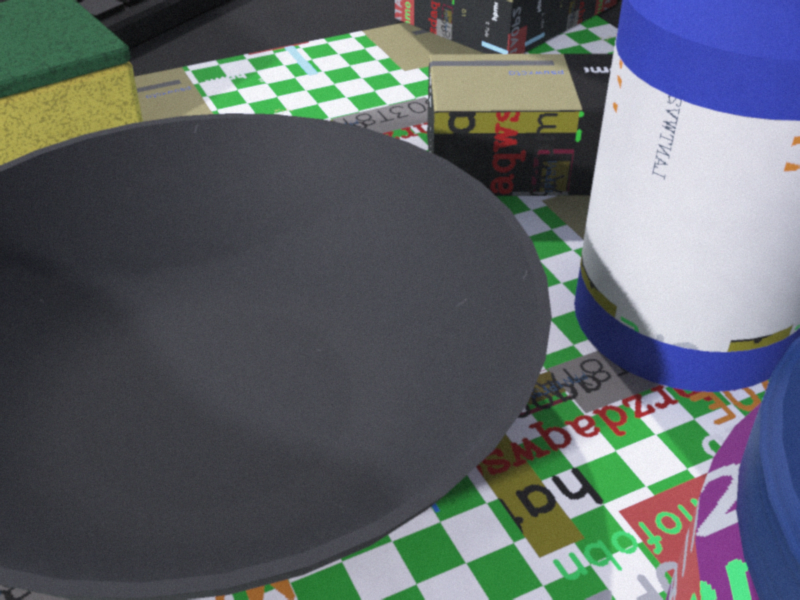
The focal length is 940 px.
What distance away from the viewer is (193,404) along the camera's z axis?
245mm

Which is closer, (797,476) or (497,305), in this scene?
(797,476)

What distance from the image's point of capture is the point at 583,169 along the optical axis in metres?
0.320

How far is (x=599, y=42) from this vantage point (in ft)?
1.381

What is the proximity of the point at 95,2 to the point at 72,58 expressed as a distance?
0.101 m

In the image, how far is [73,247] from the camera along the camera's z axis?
10.67 inches

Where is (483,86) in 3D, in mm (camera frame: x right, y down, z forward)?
(28, -72, 317)

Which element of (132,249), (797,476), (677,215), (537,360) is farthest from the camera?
(132,249)

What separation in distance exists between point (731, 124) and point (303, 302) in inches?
5.08

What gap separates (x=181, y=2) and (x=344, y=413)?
0.263m

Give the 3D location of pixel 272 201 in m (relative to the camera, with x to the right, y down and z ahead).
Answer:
(-0.039, -0.030, 0.286)

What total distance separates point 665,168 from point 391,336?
0.086 m

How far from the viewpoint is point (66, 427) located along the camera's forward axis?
23.9cm

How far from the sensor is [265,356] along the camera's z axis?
0.850 ft

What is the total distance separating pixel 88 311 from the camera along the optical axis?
0.876ft

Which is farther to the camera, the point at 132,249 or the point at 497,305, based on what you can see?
the point at 132,249

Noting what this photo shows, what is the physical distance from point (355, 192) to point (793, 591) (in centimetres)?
20.1

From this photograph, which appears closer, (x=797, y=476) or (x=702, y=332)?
(x=797, y=476)

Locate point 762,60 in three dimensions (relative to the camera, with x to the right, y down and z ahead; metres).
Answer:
(0.075, -0.049, 0.194)

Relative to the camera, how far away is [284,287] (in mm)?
280

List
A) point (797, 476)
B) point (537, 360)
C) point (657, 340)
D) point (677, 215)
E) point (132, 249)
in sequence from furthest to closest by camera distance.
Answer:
point (132, 249), point (657, 340), point (677, 215), point (537, 360), point (797, 476)

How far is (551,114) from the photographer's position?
306 millimetres

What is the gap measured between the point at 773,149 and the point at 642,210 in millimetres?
35
